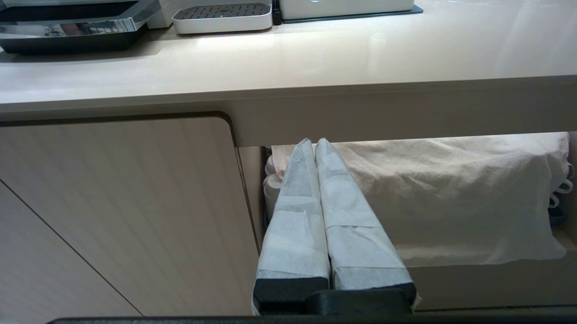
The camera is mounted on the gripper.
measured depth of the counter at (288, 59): 18.2 inches
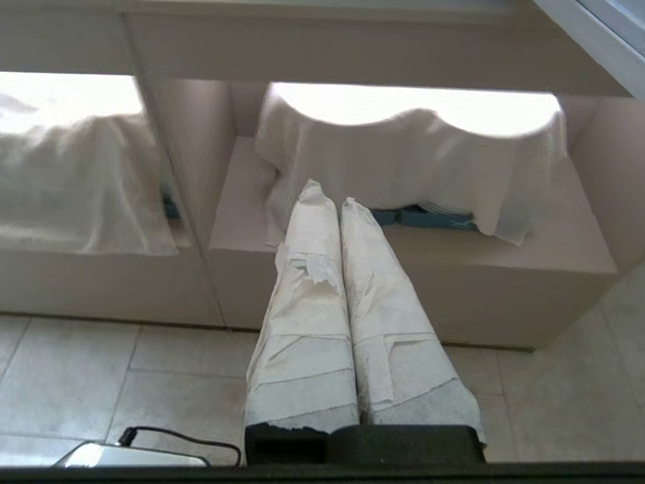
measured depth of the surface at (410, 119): 29.5 inches
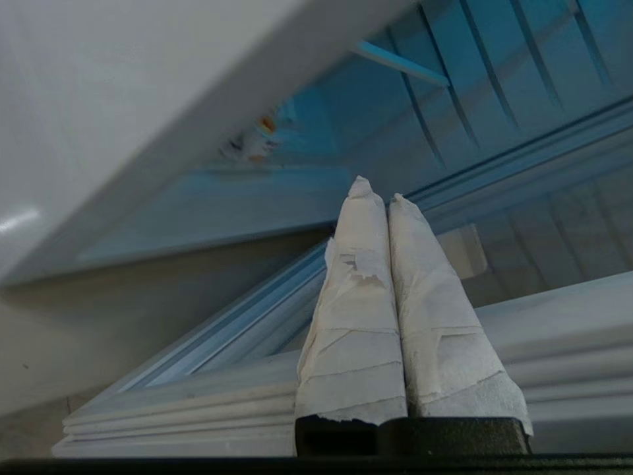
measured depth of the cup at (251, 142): 13.2 inches
